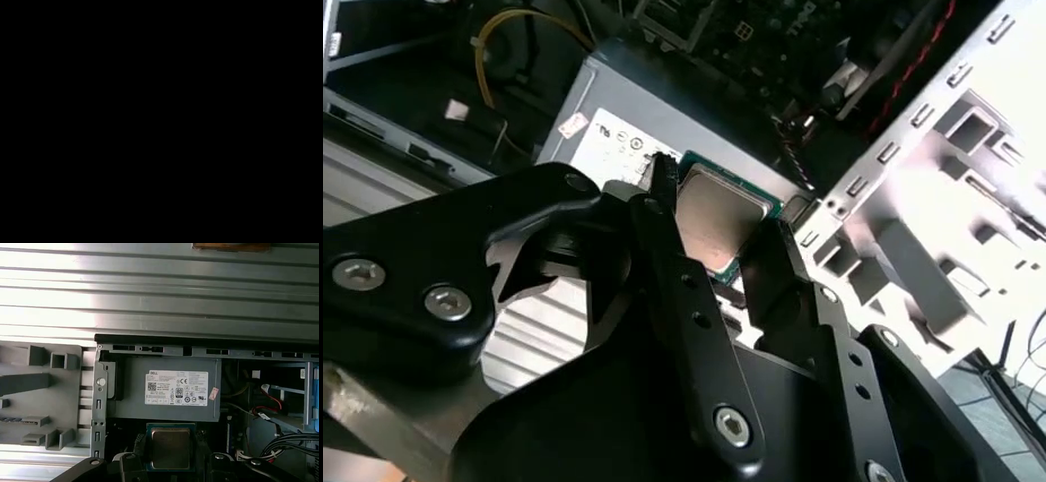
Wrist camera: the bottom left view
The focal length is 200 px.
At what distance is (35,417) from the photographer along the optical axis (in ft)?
1.259

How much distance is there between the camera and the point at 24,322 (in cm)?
40.7

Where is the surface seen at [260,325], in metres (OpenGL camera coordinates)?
(0.208, 0.083, -0.404)

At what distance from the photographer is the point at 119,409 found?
9.68 inches

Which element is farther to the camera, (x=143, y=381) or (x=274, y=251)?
(x=274, y=251)

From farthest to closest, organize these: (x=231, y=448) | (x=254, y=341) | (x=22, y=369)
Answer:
(x=22, y=369) > (x=231, y=448) > (x=254, y=341)

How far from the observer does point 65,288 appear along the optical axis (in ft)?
1.338

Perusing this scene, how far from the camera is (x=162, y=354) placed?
0.779 ft

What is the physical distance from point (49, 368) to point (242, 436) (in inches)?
16.20

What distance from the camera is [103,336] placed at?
233mm

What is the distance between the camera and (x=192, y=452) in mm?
151

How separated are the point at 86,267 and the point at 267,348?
37.8 centimetres

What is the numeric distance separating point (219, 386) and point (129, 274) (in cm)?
30.1

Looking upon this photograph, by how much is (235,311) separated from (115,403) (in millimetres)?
309

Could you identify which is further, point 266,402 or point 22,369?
point 22,369

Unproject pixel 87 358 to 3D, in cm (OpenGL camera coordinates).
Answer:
(-14.6, 1.3, -40.6)

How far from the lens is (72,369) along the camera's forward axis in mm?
399

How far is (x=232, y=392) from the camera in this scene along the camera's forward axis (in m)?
0.396

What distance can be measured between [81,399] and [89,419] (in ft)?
0.145

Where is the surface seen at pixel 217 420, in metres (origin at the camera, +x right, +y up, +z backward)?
(0.073, -0.069, -0.246)

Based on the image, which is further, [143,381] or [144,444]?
[143,381]

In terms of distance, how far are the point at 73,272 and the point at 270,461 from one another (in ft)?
1.699

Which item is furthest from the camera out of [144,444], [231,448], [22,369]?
[22,369]
